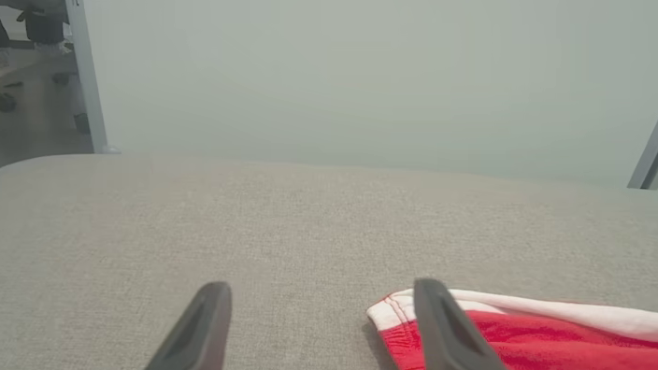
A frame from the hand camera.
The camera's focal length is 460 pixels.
Could you estimate how far the surface at 321,171 is from the camera? Round it.
about 0.49 metres

Let me know the depth of the surface at 57,67. Round it.
about 2.12 metres

How far away does the surface at 645,122 sit from the point where this was shot? Round it.
about 0.80 metres

Need depth of the surface at 428,149 from the camera. Round it.
about 0.82 metres

Work out how far the surface at 477,169 is from the camera's viewpoint. Round it.
about 0.84 metres

what depth is the surface at 294,41 at
Round it.
about 0.75 metres

Need depth of the surface at 485,49 from the camera. Round it.
about 0.75 metres

How far are the surface at 485,49 and the surface at 294,41 from each other? Round it.
about 0.30 metres

